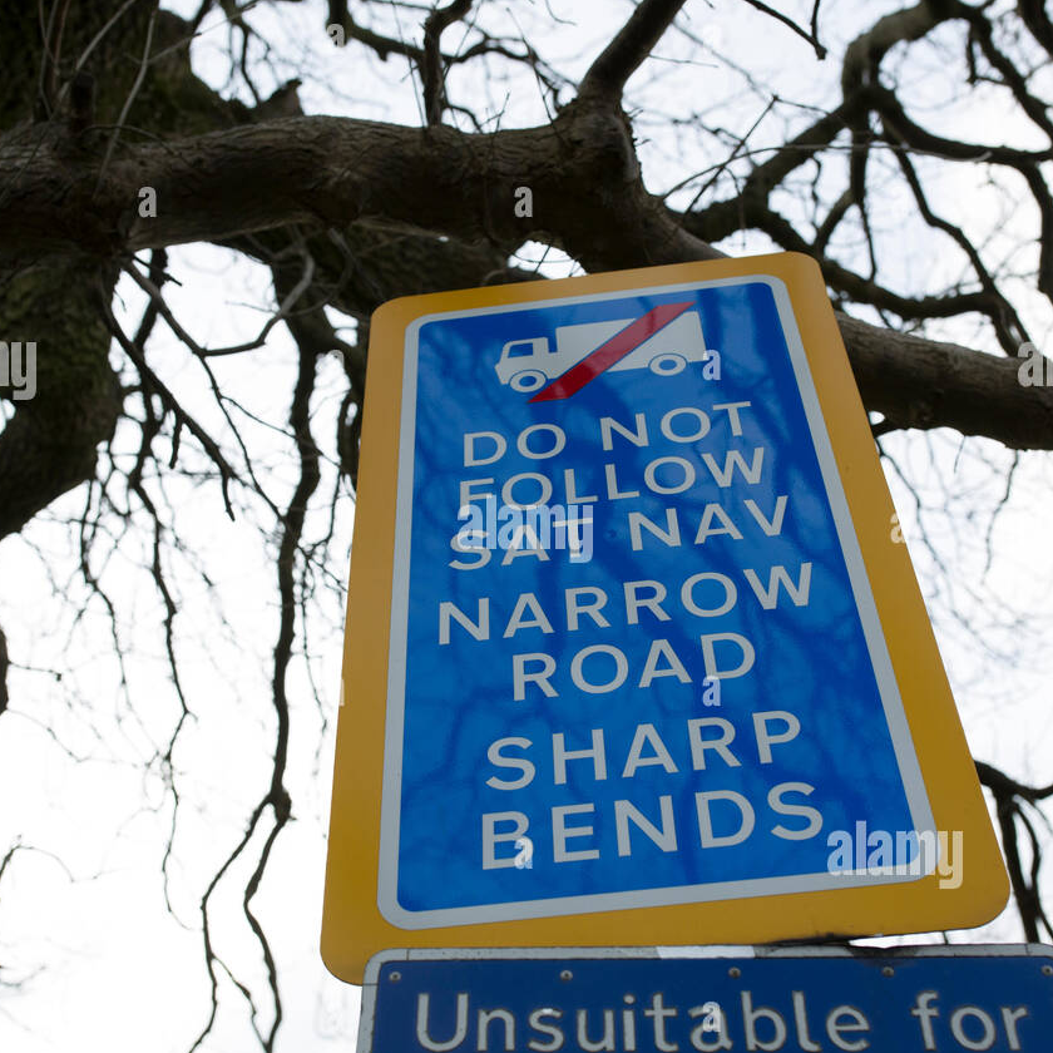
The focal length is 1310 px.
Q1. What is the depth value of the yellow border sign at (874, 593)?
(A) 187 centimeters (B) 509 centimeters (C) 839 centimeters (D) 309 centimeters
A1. A

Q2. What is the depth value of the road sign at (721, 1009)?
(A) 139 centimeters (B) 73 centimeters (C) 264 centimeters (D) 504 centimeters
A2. A

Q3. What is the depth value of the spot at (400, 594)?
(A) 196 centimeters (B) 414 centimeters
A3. A

